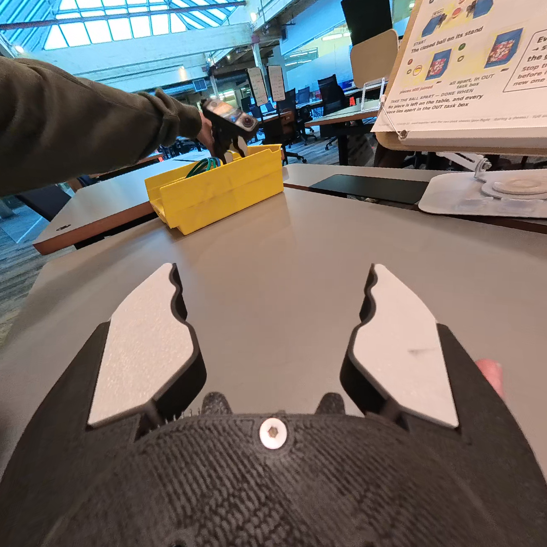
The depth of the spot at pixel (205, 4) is 476 cm.
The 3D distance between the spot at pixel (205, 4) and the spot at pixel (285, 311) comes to 736 cm.
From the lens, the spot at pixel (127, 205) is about 65 cm away.
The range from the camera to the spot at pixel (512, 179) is 33 cm.
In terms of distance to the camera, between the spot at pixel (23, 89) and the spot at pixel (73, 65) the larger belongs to the spot at pixel (73, 65).
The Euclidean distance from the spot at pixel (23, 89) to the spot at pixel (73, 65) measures 689 cm.
